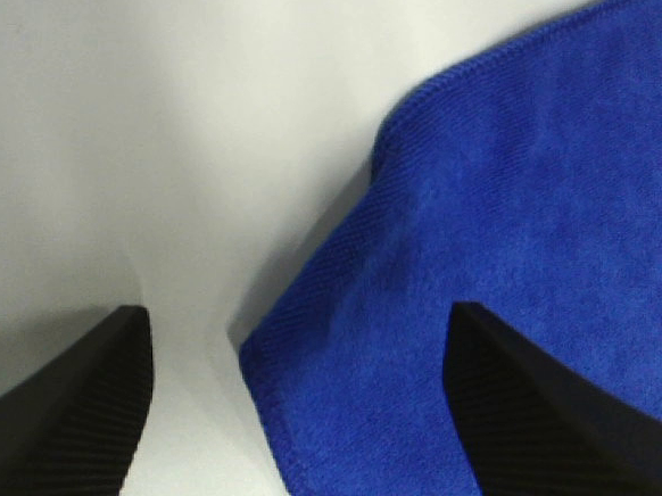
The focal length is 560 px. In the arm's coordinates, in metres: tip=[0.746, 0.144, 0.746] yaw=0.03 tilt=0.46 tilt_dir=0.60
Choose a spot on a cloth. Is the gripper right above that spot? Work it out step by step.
Cloth: pixel (480, 256)
Going straight down, the gripper lands at: (270, 323)
Offset right in the image ≈ 0.064 m
Offset up in the image ≈ 0.011 m
Image right, in the arm's axes = (cos(yaw), sin(yaw)) = (cos(0.03), sin(0.03)) = (1.000, 0.030)
Image up, in the arm's axes = (-sin(yaw), cos(yaw)) = (-0.030, 1.000)
Move = offset right * image right + offset up * image up = 0.064 * (1.000, 0.030) + 0.011 * (-0.030, 1.000) = (0.064, 0.013) m
Target = tip + move = (0.746, 0.144) + (0.064, 0.013) = (0.810, 0.157) m
Length of the move = sqrt(0.064^2 + 0.013^2) = 0.065 m
Lined up (within 0.02 m)? 0.065 >= 0.02, so no
